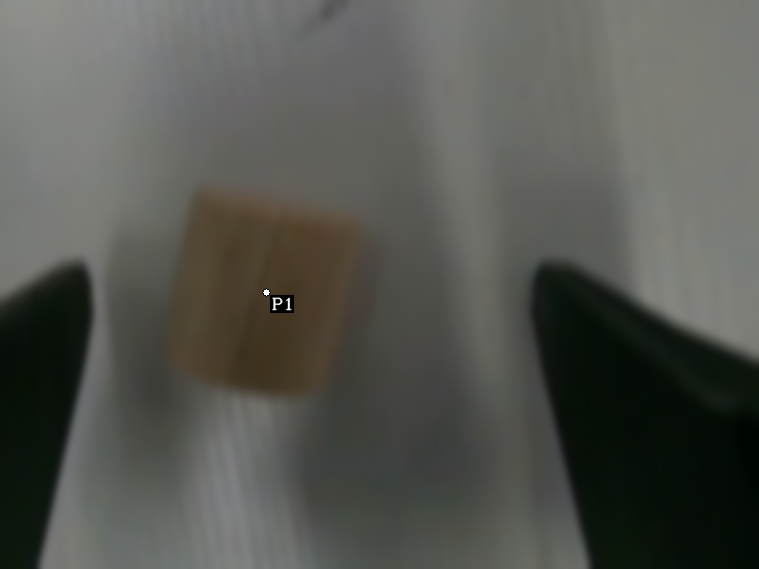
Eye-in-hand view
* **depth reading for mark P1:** 13.7 centimetres
